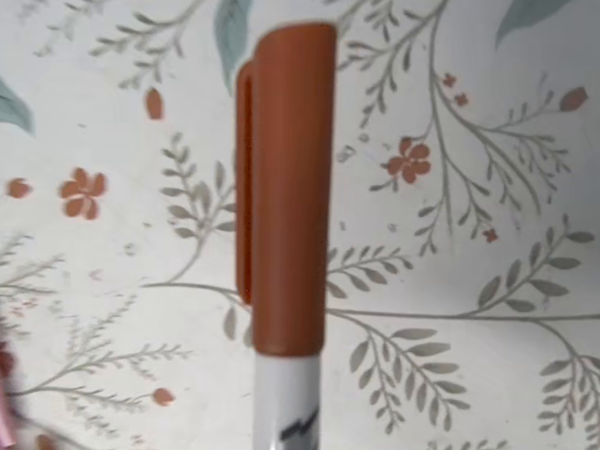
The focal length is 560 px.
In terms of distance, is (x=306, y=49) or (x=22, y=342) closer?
(x=306, y=49)

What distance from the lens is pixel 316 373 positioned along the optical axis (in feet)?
0.251

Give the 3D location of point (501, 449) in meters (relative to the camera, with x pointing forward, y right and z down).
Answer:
(0.166, 0.062, 0.065)

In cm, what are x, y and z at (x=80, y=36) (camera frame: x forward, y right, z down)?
(19.8, -7.4, -5.7)

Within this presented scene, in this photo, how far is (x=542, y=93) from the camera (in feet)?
0.589

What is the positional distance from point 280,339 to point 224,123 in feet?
0.406

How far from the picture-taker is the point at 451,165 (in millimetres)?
179

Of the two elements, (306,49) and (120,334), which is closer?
(306,49)

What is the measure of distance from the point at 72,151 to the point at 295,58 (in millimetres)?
140

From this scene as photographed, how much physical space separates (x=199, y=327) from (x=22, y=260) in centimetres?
6.6

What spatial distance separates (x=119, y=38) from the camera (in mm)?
196

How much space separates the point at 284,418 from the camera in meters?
0.074

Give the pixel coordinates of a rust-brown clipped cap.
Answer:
(289,177)

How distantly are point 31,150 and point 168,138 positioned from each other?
0.048 meters

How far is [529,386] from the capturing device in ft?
0.550

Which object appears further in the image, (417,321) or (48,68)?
(48,68)

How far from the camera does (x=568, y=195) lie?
17.5 cm

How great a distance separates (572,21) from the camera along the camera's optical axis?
18.2cm
